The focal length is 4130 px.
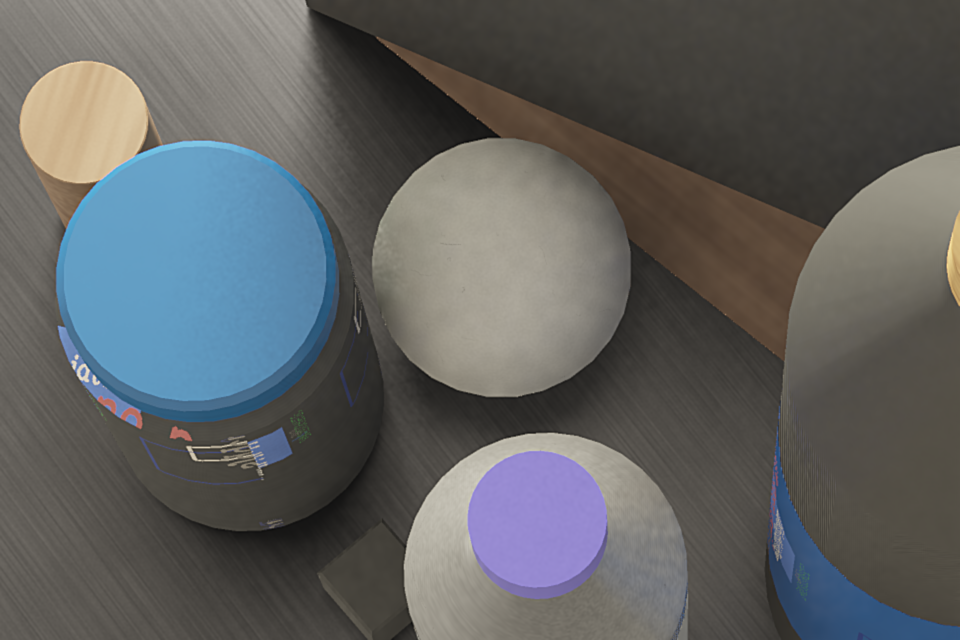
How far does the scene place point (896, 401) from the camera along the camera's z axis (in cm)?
81.8

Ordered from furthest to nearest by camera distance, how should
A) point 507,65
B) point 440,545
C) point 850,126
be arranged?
1. point 507,65
2. point 850,126
3. point 440,545

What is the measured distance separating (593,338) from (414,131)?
0.310 feet

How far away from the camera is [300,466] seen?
102.8 centimetres

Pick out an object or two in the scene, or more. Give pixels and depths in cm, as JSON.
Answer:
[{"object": "bottle", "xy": [547, 548], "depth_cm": 88.6}, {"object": "block", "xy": [371, 583], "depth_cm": 105.7}]

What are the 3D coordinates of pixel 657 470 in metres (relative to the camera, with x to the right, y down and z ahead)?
(0.047, 0.039, 1.083)

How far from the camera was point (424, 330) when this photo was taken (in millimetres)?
1043

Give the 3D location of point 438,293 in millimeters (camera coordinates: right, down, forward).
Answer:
(-10, -7, 1036)

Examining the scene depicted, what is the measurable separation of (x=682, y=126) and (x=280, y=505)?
0.142 m

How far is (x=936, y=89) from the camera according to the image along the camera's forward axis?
950mm

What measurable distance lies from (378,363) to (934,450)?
0.912 ft

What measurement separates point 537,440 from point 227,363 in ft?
0.248

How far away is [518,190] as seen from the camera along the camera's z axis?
1.037 m

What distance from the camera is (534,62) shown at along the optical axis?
3.521 feet

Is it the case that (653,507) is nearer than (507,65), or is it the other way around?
(653,507)

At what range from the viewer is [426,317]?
3.413 feet

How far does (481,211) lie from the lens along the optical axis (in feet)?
3.394

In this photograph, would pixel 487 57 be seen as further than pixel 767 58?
Yes
